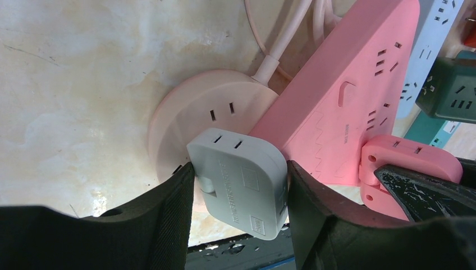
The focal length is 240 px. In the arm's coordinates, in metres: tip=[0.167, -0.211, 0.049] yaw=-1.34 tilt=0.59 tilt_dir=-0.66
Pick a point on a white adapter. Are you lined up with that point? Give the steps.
White adapter: pixel (240, 167)
Going straight down, the gripper lands at: (241, 166)
Error right in the picture: about -0.013 m
Error up in the picture: about 0.019 m
Picture right, in the arm's axes = (cos(yaw), sin(yaw)) = (cos(-1.34), sin(-1.34)) = (0.229, -0.973)
Picture up, in the arm's axes = (-sin(yaw), cos(yaw)) = (0.973, 0.229)
Move = error right * picture right + error up * picture up = -0.013 * (0.229, -0.973) + 0.019 * (0.973, 0.229) = (0.016, 0.017) m
Goal = tip + move = (0.167, -0.211) + (0.016, 0.017) = (0.183, -0.194) m
Length of the move = sqrt(0.016^2 + 0.017^2) = 0.023 m
Lined up (within 0.02 m)? 0.023 >= 0.02, so no
